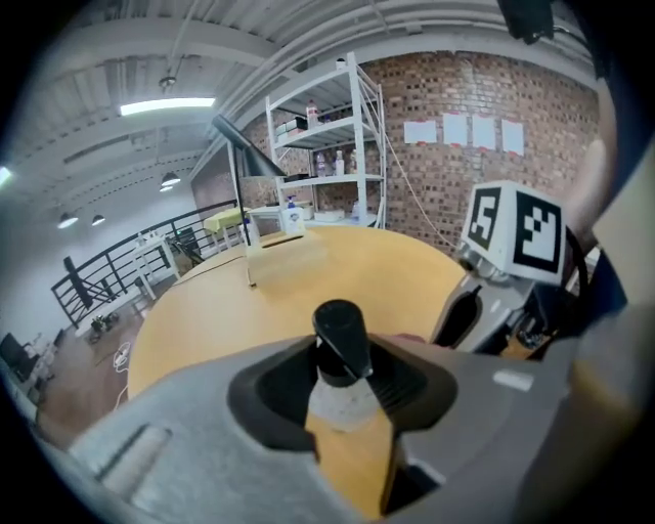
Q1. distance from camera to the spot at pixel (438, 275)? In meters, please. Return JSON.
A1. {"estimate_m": 0.359}

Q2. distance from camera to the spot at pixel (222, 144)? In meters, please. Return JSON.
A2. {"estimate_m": 2.501}

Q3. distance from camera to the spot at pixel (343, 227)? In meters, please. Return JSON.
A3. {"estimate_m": 0.796}

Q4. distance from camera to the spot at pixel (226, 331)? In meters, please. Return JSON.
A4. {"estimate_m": 0.258}

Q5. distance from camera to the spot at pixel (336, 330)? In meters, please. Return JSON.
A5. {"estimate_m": 0.081}

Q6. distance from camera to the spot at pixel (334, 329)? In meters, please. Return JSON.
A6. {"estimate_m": 0.081}

